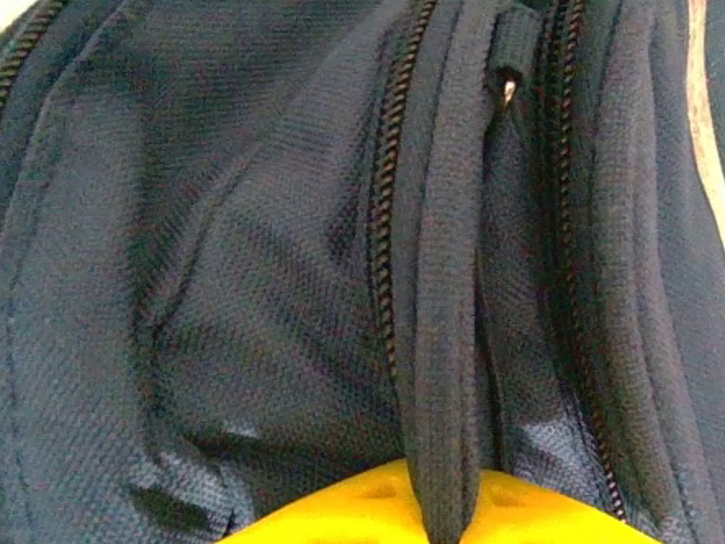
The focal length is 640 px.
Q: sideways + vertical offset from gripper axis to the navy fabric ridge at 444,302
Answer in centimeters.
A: Left by 0.0 cm; up by 3.6 cm.
